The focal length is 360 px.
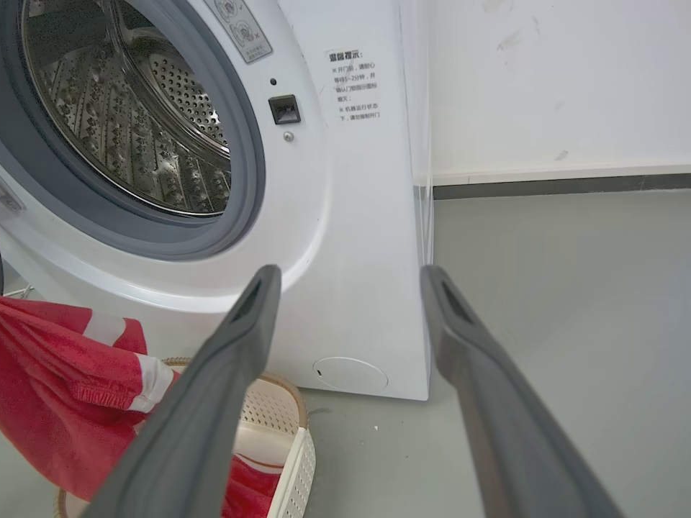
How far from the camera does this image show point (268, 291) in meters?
0.10

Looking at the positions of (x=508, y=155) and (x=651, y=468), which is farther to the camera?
(x=508, y=155)

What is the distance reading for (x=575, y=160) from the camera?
825 millimetres

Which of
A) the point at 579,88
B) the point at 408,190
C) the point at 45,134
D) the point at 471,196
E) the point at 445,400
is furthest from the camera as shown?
the point at 471,196

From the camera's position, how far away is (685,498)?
1.358 ft

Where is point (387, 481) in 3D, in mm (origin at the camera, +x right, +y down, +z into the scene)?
(60, 318, 504)

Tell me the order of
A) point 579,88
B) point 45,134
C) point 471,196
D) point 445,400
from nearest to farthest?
point 45,134
point 445,400
point 579,88
point 471,196

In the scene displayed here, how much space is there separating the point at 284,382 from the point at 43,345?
0.925 ft

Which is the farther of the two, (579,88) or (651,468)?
(579,88)

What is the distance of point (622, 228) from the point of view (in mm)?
762

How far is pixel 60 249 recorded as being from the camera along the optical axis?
488 millimetres

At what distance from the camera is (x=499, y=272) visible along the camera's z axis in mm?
747

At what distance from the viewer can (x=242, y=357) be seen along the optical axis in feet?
0.27

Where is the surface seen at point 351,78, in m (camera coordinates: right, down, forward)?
(0.004, -0.124, 0.241)

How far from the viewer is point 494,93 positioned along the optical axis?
76.9 cm

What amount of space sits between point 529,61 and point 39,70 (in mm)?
831

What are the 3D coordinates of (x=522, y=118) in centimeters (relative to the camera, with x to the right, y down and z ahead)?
(39.9, -31.8, 79.0)

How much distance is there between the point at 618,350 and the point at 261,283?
682mm

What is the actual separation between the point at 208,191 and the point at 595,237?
2.586 ft

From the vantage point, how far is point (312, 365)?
536 millimetres

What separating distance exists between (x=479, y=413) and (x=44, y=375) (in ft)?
1.00

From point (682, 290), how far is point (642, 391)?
9.53 inches
